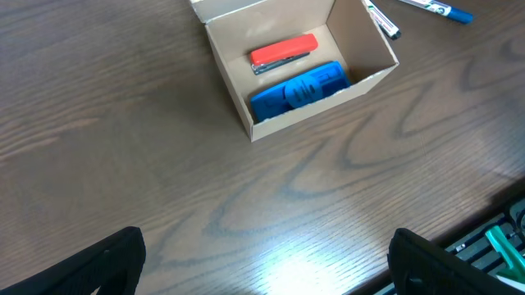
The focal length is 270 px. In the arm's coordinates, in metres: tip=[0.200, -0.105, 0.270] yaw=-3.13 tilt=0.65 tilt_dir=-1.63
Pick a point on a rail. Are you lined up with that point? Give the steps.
Rail: pixel (464, 243)
Going straight down, the gripper lands at: (252, 211)
Gap right in the picture ~ 0.288 m
Gap up in the picture ~ -0.042 m
Picture right, in the arm's axes = (cos(yaw), sin(yaw)) = (cos(-3.13), sin(-3.13)) = (-1.000, -0.012)
Picture up, in the arm's axes = (-sin(yaw), cos(yaw)) = (0.012, -1.000)
Move = gap right * picture right + gap up * picture up = 0.288 * (-1.000, -0.012) + (-0.042) * (0.012, -1.000) = (-0.289, 0.039) m
New position = tip + move = (0.200, -0.105) + (-0.289, 0.039) = (-0.089, -0.066) m
Length of the move = sqrt((-0.289)**2 + 0.039**2) = 0.292 m
Lined up (within 0.02 m)? 0.292 >= 0.02, so no
